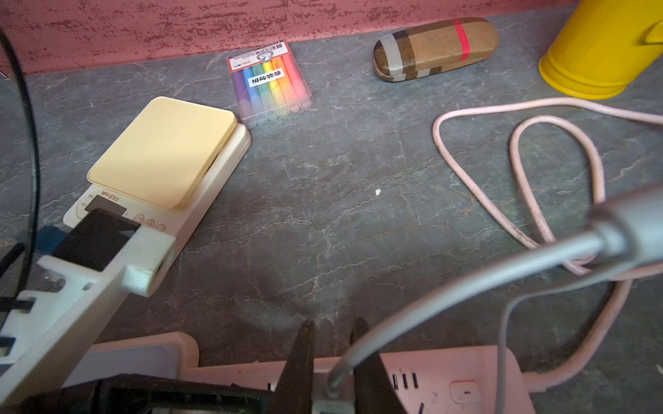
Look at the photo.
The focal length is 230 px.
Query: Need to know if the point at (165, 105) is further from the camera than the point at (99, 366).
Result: yes
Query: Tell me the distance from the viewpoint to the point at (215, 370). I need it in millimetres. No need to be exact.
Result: The camera sees the point at (215, 370) at a depth of 165 mm.
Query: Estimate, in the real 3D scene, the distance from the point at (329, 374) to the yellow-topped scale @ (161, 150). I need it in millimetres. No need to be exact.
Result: The real-world distance between the point at (329, 374) and the yellow-topped scale @ (161, 150) is approximately 279 mm.
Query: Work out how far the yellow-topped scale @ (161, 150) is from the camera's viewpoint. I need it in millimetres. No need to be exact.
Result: As far as I can tell, the yellow-topped scale @ (161, 150) is 254 mm from the camera.
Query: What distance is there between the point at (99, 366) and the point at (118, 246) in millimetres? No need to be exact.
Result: The estimated distance from the point at (118, 246) to the point at (99, 366) is 110 mm.
